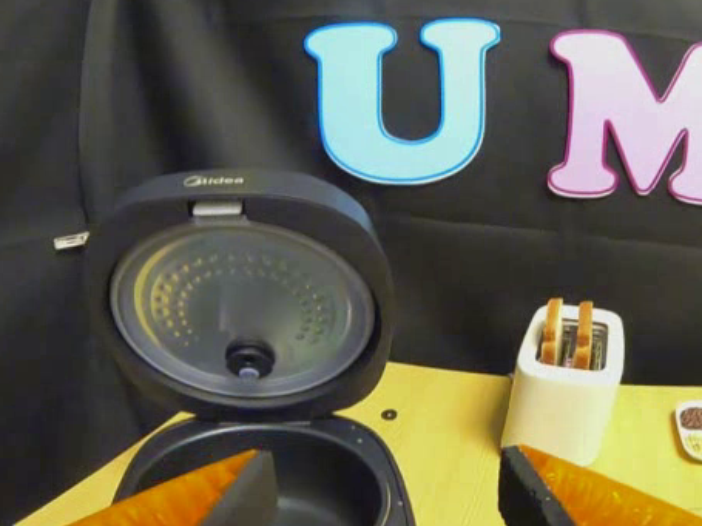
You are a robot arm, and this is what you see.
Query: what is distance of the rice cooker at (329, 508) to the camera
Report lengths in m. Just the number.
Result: 0.421
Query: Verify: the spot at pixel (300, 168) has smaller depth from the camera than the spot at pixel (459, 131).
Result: No
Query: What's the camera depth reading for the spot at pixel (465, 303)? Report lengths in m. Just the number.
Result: 0.820
